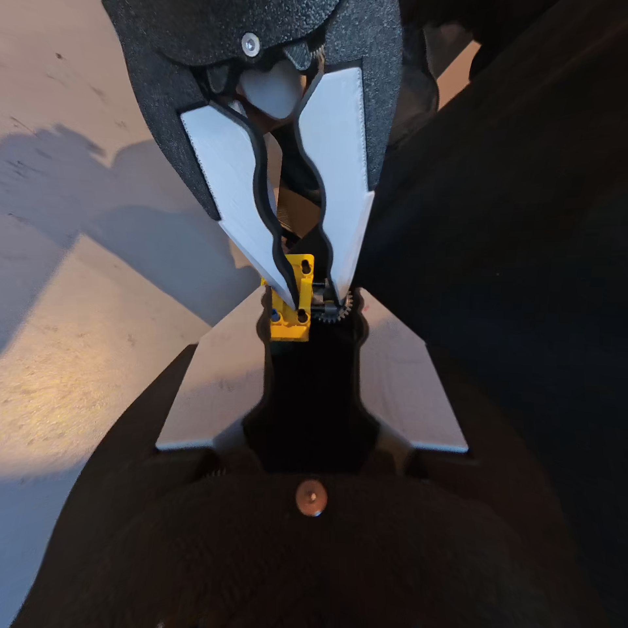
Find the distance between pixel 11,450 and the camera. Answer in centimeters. 9.6
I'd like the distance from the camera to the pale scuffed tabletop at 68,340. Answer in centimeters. 11.8
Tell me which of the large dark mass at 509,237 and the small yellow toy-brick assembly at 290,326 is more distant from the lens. small yellow toy-brick assembly
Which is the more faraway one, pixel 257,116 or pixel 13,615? pixel 257,116
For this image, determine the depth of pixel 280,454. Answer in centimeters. 15.4
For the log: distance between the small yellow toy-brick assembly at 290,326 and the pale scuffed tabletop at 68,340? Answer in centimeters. 10.3
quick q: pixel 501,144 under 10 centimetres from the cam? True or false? False
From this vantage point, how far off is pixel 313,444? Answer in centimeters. 16.3
